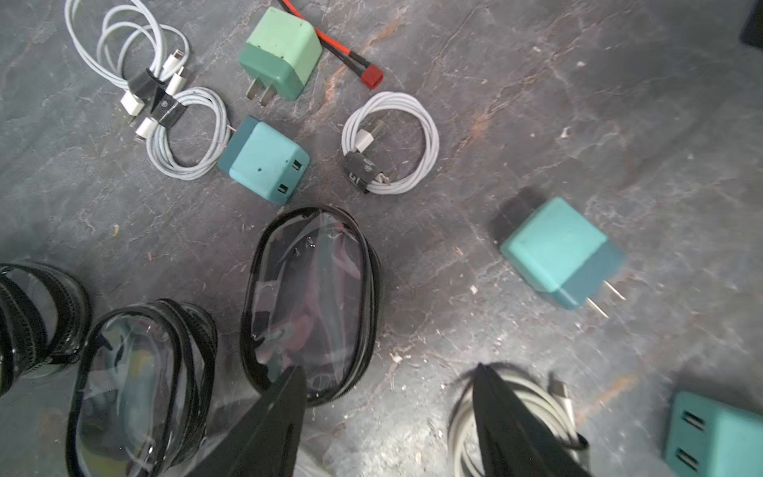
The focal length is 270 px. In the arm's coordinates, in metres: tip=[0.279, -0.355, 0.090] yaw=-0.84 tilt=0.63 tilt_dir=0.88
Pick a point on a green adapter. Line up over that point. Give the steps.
Green adapter: pixel (279, 57)
Spot straight below the gripper: (398, 334)
Offset right in the image ~ -0.078 m
Offset up in the image ~ 0.175 m
Image right, in the arm's axes = (cos(yaw), sin(yaw)) = (cos(-0.84), sin(-0.84)) = (0.667, -0.745)
Image up, in the arm's axes = (-sin(yaw), cos(yaw)) = (0.745, 0.667)
Move = offset right * image right + offset up * image up = -0.078 * (0.667, -0.745) + 0.175 * (0.745, 0.667) = (0.078, 0.175) m
Target = tip + move = (0.279, -0.355) + (0.078, 0.175) = (0.357, -0.180) m
Distance to move = sqrt(0.078**2 + 0.175**2) = 0.192 m
Lined up before moving (within 0.02 m)? 0.192 >= 0.02, so no
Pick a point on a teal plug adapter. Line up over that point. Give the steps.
Teal plug adapter: pixel (560, 252)
Spot straight below the gripper: (398, 334)
Offset right in the image ~ 0.090 m
Offset up in the image ~ 0.047 m
Image right, in the arm's axes = (cos(yaw), sin(yaw)) = (cos(-0.84), sin(-0.84)) = (0.667, -0.745)
Image up, in the arm's axes = (-sin(yaw), cos(yaw)) = (0.745, 0.667)
Move = offset right * image right + offset up * image up = 0.090 * (0.667, -0.745) + 0.047 * (0.745, 0.667) = (0.095, -0.036) m
Target = tip + move = (0.279, -0.355) + (0.095, -0.036) = (0.374, -0.391) m
Distance to move = sqrt(0.095**2 + (-0.036)**2) = 0.102 m
Lined up before moving (within 0.02 m)? 0.102 >= 0.02, so no
